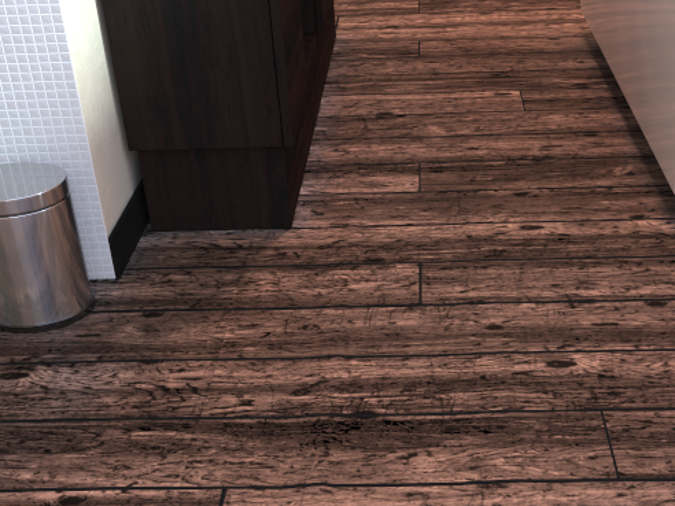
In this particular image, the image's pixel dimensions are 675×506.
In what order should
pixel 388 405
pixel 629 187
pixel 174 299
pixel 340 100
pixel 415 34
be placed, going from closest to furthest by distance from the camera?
pixel 388 405
pixel 174 299
pixel 629 187
pixel 340 100
pixel 415 34

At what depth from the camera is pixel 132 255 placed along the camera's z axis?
2717 mm

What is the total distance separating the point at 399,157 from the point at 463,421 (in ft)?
4.38

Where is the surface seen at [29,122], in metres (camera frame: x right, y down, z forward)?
(-0.60, -0.25, 2.45)

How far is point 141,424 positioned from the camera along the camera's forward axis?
2.05 m

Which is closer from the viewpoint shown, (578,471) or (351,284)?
(578,471)

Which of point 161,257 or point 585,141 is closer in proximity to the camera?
point 161,257

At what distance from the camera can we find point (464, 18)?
4.61m

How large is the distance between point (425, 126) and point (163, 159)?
95cm

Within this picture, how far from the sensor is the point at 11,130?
96.9 inches

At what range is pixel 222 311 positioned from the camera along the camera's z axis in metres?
2.43

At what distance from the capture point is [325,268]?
102 inches

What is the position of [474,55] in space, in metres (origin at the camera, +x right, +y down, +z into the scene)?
(0.46, -0.65, 4.12)

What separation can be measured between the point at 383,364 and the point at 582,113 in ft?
5.09

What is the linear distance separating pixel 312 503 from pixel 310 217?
1151mm

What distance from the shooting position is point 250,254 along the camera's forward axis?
8.81 feet

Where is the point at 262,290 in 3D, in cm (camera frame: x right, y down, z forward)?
(-15, 8, 251)

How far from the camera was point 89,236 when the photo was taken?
8.41 ft

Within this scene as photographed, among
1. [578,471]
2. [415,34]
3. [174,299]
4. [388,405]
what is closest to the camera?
[578,471]

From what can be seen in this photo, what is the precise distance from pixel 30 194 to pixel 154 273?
1.34ft

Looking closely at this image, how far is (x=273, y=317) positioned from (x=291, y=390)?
292mm

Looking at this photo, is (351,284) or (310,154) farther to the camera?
(310,154)

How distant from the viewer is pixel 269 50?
261 cm
